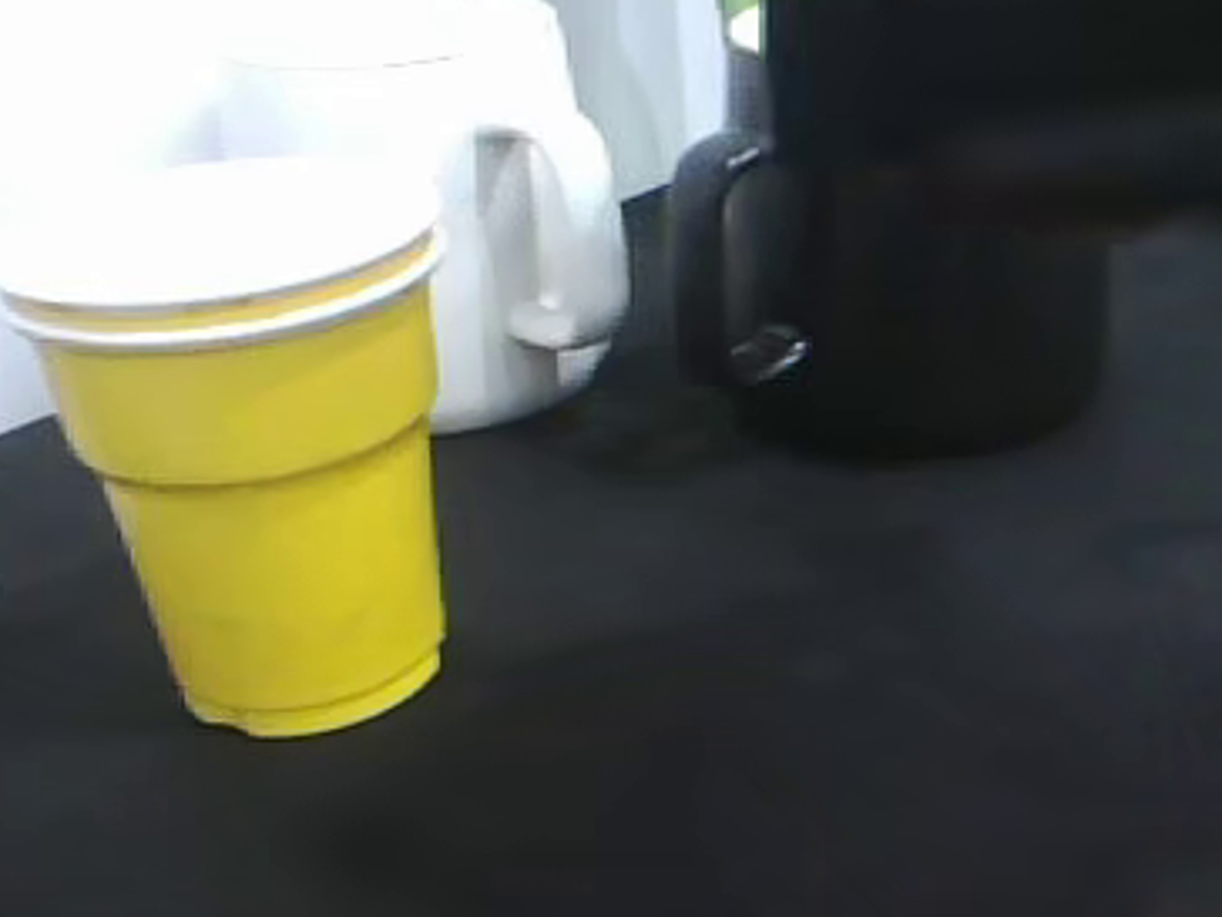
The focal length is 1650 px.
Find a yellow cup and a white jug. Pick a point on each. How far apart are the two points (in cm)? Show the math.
Yellow cup: at (253, 458), depth ≈ 25.7 cm
White jug: at (488, 223), depth ≈ 38.2 cm
Offset in the image plane ≈ 7.2 cm
Depth offset = 38.2 - 25.7 = 12.5 cm
Distance = √(offset in the image plane² + depth offset²) = √(7.2² + 12.5²) = 14.4 cm
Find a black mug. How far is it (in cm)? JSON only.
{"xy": [894, 290], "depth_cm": 35.1}
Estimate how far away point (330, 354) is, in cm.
25.3
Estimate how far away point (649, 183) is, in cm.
57.9
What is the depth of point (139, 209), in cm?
28.6
